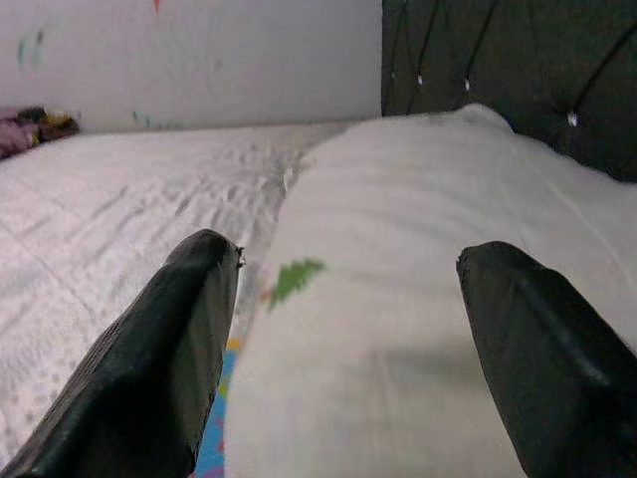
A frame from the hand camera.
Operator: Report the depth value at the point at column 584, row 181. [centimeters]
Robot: 27.2
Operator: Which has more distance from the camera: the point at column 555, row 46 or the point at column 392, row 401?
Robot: point at column 555, row 46
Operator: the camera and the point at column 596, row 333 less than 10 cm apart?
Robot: yep
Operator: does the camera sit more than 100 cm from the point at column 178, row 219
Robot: nope
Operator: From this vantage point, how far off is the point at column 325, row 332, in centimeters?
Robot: 20.6
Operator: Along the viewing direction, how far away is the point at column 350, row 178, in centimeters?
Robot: 33.3
